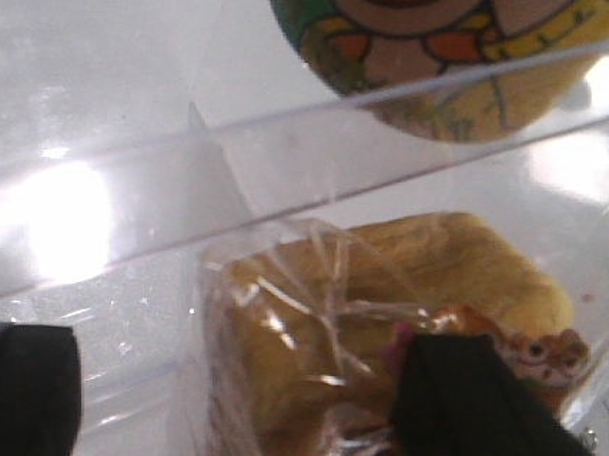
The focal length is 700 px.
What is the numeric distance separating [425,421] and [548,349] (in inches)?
2.00

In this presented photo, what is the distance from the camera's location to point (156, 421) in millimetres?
281

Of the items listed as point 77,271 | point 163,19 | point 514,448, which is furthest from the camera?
point 163,19

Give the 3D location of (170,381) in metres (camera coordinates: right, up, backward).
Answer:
(-0.056, -0.064, -0.290)

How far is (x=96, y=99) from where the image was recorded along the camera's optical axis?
1.129ft

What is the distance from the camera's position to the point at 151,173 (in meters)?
0.33

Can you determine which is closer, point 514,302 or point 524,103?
point 524,103

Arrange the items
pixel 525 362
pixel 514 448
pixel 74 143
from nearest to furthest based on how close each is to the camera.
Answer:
1. pixel 514 448
2. pixel 525 362
3. pixel 74 143

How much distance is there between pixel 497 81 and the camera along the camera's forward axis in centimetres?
11.9

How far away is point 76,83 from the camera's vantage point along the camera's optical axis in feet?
1.13

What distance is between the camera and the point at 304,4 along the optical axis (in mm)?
123

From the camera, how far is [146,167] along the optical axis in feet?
1.10

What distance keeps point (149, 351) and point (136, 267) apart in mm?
40

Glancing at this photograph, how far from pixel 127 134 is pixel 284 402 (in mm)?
242

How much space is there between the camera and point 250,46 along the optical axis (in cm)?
39.9

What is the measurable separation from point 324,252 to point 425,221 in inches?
1.11

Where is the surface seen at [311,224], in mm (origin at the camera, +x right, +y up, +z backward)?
(2, 1, -156)

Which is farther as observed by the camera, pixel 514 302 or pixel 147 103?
pixel 147 103

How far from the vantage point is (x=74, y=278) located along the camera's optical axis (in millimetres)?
295

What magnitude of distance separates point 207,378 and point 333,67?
0.233ft

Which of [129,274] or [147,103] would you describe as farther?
[147,103]

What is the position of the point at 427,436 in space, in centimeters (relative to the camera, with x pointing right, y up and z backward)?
(1.7, -2.9, -10.1)

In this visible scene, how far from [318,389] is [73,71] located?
0.27 metres
